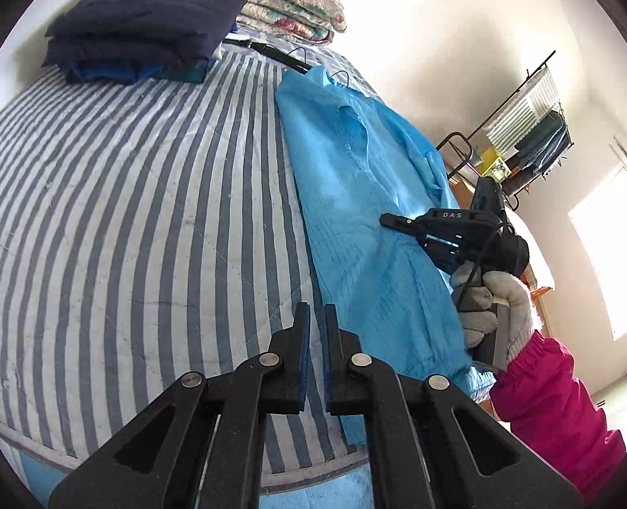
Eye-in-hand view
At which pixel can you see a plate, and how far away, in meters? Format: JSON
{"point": null, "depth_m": null}

